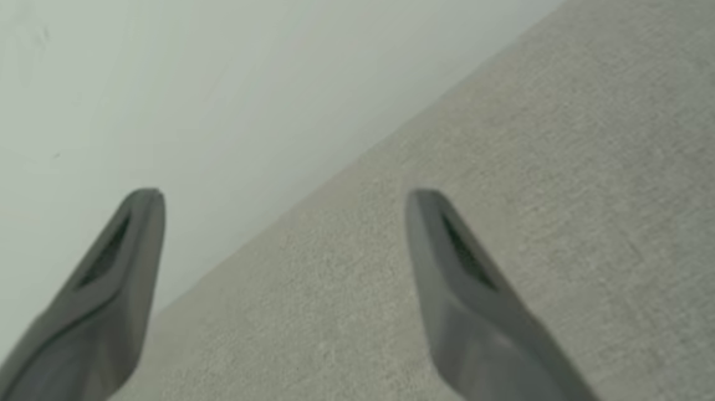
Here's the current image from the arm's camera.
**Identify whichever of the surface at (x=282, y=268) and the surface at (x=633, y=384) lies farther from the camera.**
the surface at (x=282, y=268)

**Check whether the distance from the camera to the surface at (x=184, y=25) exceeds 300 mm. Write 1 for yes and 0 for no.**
1

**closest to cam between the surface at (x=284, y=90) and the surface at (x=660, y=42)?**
the surface at (x=660, y=42)

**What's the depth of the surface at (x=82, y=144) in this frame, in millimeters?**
645 mm

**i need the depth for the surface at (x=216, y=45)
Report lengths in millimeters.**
588 mm

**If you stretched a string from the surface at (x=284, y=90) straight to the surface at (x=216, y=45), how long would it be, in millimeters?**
82 mm

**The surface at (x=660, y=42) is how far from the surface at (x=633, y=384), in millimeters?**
181 mm

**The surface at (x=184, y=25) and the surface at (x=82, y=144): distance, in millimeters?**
189 mm

